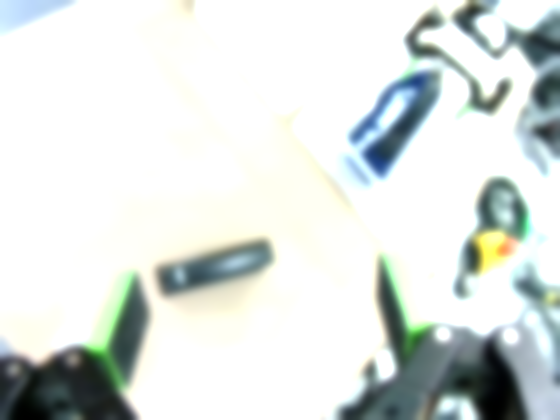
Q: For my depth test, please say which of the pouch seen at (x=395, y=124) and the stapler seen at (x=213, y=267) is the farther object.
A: pouch
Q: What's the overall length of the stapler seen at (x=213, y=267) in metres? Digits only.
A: 0.120
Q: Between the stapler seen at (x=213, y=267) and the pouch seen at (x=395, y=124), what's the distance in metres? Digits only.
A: 0.290
